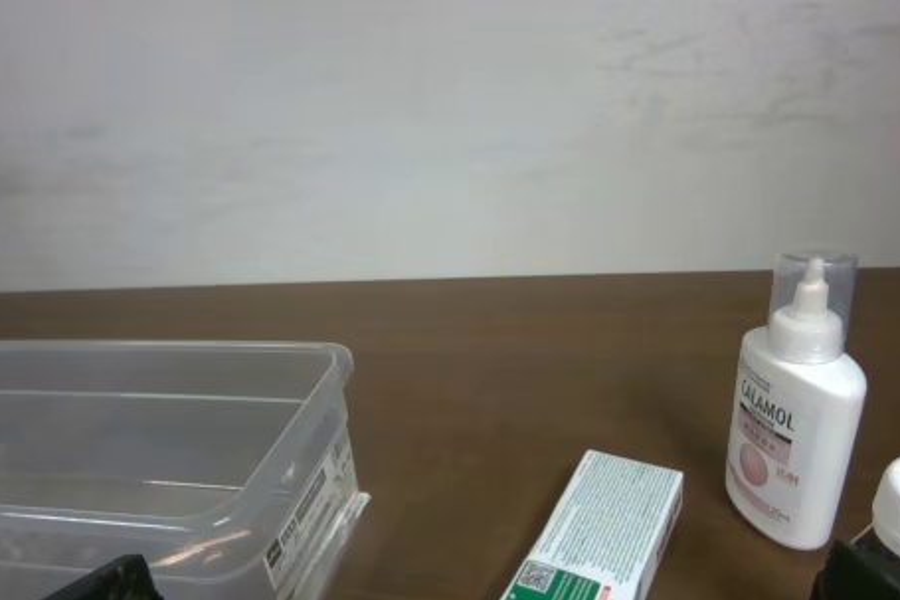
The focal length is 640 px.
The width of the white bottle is 0.052 metres.
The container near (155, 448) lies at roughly 0.391 metres from the camera.
